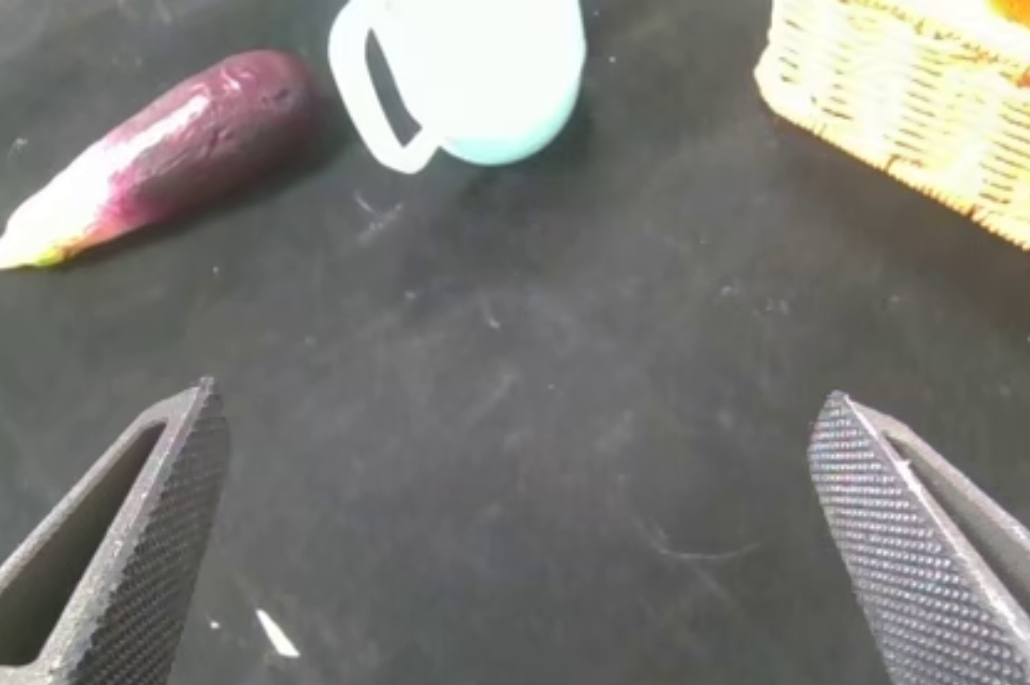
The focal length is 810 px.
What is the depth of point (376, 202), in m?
0.335
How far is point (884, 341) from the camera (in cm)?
26.0
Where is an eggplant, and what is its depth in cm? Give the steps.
Location: (229, 125)
Opposite edges: (124, 122), (170, 215)
Span in pixels = sqrt((170 - 124)**2 + (215 - 122)**2) = 104 px
Real span ~ 4.3 cm
Distance from the camera = focal length * real span / span in pixels = 810 * 4.3 / 104 = 33.5 cm
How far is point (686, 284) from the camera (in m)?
0.285
